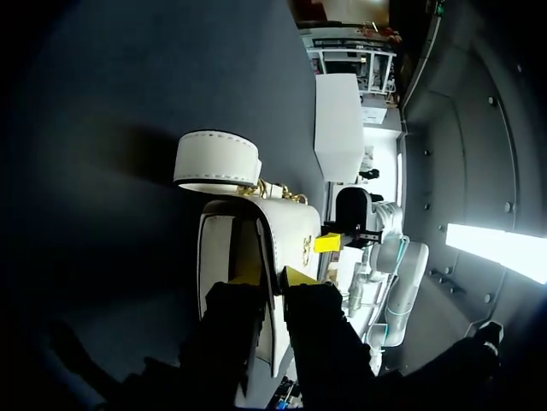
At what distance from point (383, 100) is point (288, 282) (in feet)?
17.143

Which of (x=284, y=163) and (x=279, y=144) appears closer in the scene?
(x=279, y=144)

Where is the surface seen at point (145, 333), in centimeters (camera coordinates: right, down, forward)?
(-8.0, 8.1, 7.0)

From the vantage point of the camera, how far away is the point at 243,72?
14.5cm

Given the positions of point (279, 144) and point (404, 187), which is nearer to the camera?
point (279, 144)

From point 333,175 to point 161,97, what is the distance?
0.711m

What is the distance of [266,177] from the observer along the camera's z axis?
221mm

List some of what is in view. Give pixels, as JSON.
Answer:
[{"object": "white strap", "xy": [215, 161]}]

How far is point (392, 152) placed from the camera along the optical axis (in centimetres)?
471.5

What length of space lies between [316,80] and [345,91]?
0.384 ft

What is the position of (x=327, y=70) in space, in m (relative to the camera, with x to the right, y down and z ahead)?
(1.140, -2.783, 2.908)

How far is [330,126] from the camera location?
1.614 feet

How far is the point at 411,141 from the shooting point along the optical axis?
158.59 inches

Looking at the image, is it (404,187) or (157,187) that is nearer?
(157,187)

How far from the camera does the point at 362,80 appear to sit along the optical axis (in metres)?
2.894

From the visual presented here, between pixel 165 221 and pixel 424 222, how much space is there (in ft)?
17.514

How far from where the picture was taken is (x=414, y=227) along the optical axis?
3.855 m

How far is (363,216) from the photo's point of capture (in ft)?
1.015
